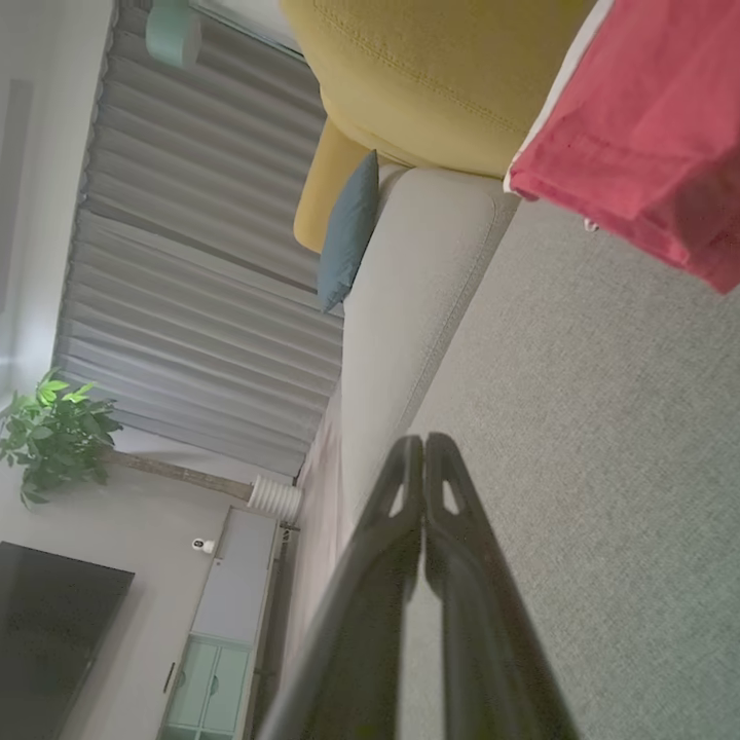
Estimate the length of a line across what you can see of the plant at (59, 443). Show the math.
Real size ≈ 69.3 cm
Edges: (39, 383), (73, 481)
Size in pixels = sqrt((73 - 39)^2 + (481 - 383)^2) = 104 px
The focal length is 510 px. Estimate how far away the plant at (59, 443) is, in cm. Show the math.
Distance from the camera = focal length * real size / size in pixels = 510 * 69.3 / 104 = 339.8 cm
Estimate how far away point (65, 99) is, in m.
3.087
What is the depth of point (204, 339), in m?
3.920
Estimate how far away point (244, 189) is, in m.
3.504
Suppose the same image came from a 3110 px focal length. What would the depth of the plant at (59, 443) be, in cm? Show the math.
Distance from the camera = focal length * real size / size in pixels = 3110 * 69.3 / 104 = 2072.3 cm
